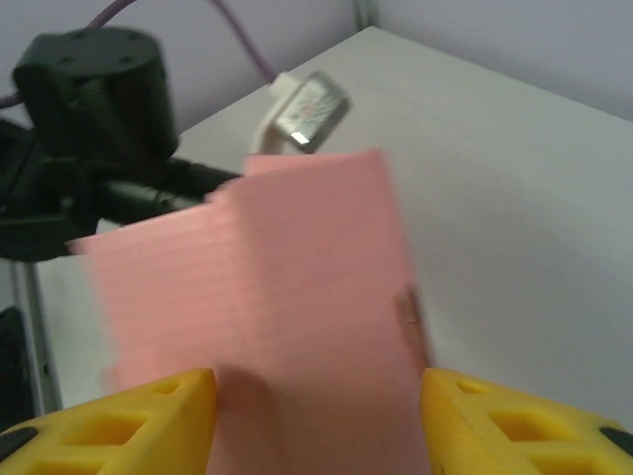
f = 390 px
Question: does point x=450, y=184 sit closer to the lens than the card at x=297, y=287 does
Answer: no

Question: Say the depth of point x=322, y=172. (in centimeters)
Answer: about 10.0 centimeters

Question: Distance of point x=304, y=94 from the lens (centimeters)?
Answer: about 22.1 centimeters

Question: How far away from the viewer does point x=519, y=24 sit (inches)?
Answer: about 20.8 inches

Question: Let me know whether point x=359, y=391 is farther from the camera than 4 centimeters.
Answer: yes

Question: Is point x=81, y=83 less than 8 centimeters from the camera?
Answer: no

